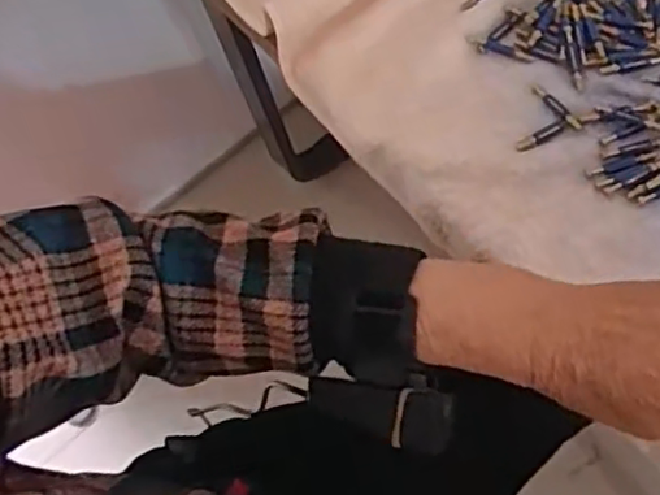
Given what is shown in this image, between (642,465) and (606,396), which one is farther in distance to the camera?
(642,465)

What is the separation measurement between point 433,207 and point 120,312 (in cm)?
17.4

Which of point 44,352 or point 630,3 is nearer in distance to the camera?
point 44,352

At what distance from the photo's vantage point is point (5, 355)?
0.329 metres

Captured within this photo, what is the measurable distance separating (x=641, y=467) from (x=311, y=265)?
89.3 centimetres

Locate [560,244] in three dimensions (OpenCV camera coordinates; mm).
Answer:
(122, -1, 413)

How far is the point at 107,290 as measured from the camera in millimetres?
368

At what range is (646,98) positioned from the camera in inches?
16.96

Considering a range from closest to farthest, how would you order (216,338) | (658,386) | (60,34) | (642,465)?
(658,386) → (216,338) → (60,34) → (642,465)

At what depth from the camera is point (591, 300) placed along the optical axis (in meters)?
0.366

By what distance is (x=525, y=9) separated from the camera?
1.530 feet

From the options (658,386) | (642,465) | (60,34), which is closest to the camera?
(658,386)

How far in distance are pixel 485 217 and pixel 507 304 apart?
75 mm

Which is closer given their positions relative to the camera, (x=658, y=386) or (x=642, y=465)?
(x=658, y=386)

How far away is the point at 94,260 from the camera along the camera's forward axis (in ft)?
1.221

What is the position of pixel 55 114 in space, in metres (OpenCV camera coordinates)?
(-0.356, -0.175, 1.068)

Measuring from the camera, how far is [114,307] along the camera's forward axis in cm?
36.7

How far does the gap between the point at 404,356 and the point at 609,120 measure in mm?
174

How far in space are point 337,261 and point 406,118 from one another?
108 mm

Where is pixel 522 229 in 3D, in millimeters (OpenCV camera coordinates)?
(103, -10, 417)

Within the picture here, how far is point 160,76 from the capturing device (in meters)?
1.054

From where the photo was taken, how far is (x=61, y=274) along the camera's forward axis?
1.204 ft

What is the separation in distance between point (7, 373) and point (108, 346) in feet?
0.160
